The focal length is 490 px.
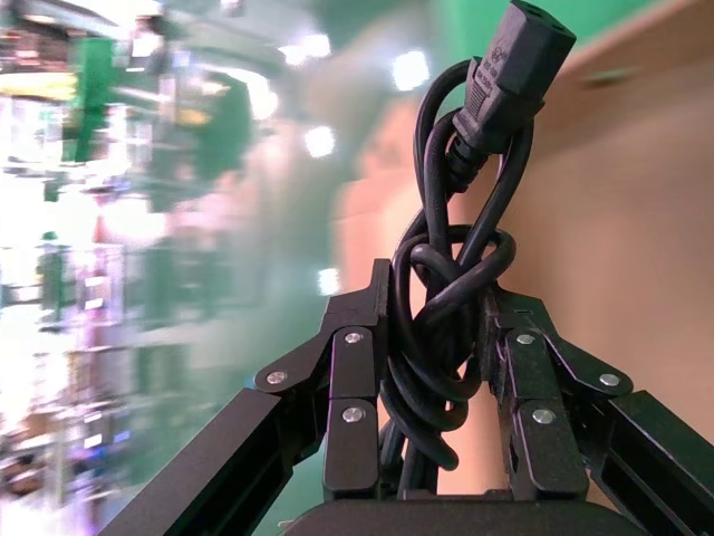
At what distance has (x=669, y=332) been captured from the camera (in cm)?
22.7

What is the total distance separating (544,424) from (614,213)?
0.654ft

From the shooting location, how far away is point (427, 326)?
145 millimetres

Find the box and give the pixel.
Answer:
[712,279]

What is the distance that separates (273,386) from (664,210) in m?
0.22

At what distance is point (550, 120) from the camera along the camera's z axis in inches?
11.05

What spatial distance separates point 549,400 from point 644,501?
0.03 metres

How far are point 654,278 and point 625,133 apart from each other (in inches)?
3.10

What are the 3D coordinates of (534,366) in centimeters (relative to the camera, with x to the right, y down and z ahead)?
(4.1, 2.3, 10.8)

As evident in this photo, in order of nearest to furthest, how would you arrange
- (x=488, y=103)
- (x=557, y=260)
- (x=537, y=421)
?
(x=537, y=421), (x=488, y=103), (x=557, y=260)

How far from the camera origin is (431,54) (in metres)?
0.39

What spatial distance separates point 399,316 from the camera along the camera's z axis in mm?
146

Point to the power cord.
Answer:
[443,323]

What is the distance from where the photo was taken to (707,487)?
77 millimetres

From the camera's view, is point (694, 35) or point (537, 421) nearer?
point (537, 421)

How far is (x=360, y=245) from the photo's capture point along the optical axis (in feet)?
1.52

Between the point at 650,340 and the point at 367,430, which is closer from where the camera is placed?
the point at 367,430

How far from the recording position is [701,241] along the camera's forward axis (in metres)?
0.22

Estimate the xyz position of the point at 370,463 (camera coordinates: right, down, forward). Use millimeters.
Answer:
(3, 35, 86)
